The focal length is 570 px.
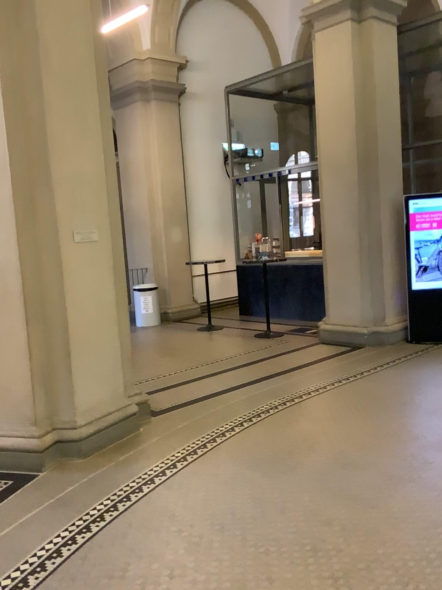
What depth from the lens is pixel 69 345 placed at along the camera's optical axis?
4119mm

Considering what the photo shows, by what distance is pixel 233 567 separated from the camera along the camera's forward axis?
2651 millimetres

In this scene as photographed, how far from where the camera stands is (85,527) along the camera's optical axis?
3081mm

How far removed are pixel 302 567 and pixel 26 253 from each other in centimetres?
261

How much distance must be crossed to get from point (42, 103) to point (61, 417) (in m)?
2.23

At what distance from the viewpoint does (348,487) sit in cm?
336

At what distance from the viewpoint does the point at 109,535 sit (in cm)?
299

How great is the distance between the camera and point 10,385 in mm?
3975

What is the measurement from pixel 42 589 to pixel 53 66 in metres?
3.27

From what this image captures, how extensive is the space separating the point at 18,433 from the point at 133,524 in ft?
4.43

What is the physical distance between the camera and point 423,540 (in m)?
2.77

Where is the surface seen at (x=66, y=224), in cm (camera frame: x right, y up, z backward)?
(-111, 51, -407)

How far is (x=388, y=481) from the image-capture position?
340 centimetres

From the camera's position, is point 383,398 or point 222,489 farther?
point 383,398

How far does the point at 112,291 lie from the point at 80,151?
1.09 meters

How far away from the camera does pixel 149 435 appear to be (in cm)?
440

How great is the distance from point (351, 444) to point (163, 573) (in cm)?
180

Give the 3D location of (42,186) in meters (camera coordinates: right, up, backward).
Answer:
(-1.24, 0.75, -3.93)

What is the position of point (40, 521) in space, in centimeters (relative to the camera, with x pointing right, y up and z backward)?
(-100, -126, -317)
